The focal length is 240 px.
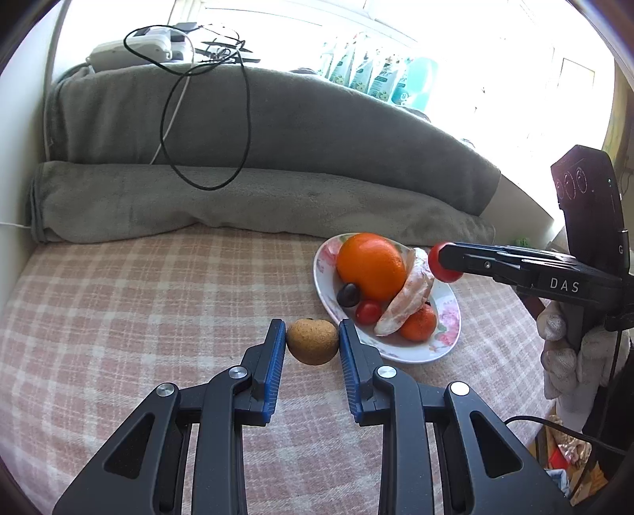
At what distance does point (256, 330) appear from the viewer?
0.674ft

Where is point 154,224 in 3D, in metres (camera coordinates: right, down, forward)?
(-0.186, -0.046, 0.243)

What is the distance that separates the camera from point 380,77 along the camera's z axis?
0.56m

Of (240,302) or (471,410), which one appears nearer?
(471,410)

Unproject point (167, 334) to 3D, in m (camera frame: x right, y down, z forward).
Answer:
(-0.122, 0.060, 0.175)

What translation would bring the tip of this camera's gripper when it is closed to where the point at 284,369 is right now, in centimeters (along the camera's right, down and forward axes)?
(-2.2, 5.2, 5.5)

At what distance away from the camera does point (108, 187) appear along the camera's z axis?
0.21 meters

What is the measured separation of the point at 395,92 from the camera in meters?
0.58

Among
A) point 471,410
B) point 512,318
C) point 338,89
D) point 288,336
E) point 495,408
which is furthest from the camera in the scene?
point 512,318

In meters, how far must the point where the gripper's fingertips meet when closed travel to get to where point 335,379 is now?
0.09

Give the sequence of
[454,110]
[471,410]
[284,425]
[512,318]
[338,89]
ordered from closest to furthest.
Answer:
[471,410] < [284,425] < [338,89] < [512,318] < [454,110]

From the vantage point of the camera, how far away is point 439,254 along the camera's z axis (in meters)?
0.16

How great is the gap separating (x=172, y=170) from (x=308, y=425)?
0.29 metres

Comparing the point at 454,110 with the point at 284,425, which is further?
the point at 454,110

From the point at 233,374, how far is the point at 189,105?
285 millimetres

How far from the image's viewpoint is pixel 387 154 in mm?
326

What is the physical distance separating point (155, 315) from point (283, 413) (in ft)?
0.45

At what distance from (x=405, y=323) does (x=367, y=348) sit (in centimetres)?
14.4

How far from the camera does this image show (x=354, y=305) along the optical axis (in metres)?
0.23

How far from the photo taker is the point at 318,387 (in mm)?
181

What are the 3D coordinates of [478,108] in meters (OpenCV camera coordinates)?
(1.034, -0.957, 1.009)

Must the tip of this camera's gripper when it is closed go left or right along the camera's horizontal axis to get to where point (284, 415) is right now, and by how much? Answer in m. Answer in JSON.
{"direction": "left", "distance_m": 0.020}

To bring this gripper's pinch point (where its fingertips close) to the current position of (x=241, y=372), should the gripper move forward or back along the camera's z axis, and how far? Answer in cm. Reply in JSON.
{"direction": "back", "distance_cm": 5.1}

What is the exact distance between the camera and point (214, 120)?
0.24 metres

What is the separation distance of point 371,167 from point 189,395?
1.157ft

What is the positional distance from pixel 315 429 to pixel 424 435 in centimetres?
13.1

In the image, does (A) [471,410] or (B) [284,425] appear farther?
(B) [284,425]
